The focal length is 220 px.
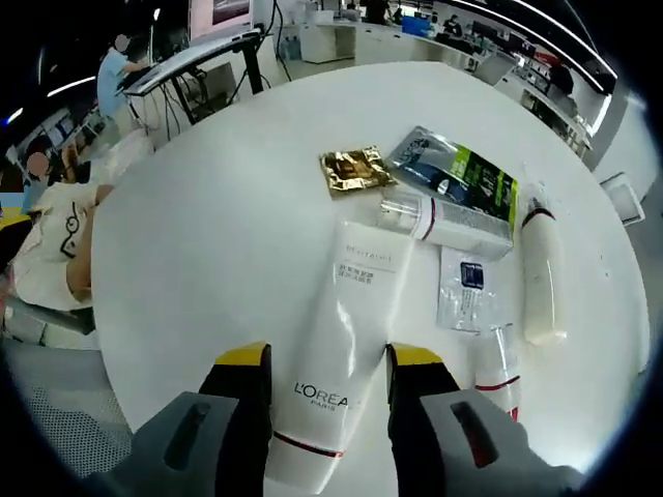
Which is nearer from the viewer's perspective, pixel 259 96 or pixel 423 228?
pixel 423 228

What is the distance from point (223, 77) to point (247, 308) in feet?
6.650

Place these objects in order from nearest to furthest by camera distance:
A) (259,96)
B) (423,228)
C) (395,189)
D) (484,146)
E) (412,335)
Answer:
(412,335) < (423,228) < (395,189) < (484,146) < (259,96)

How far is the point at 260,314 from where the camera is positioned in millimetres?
144

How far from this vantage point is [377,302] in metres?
0.141

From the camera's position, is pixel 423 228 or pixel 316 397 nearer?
pixel 316 397

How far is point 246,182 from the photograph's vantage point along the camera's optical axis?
206 millimetres

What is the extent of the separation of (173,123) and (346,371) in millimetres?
1631

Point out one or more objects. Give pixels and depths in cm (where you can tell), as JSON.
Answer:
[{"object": "gold sachet", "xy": [355, 170], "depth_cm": 20.6}, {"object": "big white tube", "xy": [342, 362], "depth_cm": 10.8}, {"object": "white bottle", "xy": [541, 274]}, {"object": "green pouch", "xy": [460, 181], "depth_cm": 19.5}]

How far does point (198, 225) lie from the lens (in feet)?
0.603

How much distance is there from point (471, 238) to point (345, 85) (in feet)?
1.200

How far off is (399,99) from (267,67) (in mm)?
1732

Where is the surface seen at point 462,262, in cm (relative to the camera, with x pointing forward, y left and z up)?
(15.4, -10.9, -1.1)

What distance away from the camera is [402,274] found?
0.154m

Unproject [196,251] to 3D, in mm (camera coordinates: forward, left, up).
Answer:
(170, 117, -2)

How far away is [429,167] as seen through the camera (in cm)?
20.5

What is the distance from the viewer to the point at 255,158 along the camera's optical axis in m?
0.225

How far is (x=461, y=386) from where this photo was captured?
0.112 m
